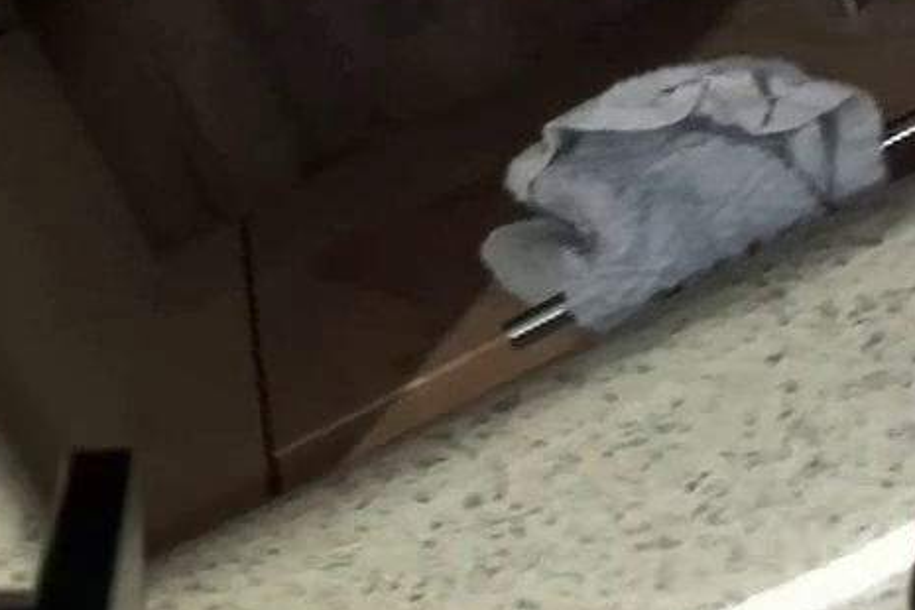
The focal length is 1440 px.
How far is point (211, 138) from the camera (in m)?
1.282
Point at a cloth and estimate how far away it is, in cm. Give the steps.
Position in the image: (709, 152)
Edges: (490, 272), (840, 84)
Apparent size = √((840 − 490)² + (272 − 84)²) = 397 px
True size ≈ 15.0 cm
Depth = focal length × true size / apparent size = 1440 × 15.0 / 397 = 54.4 cm
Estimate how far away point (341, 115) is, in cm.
128.0
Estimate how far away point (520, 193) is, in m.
0.587
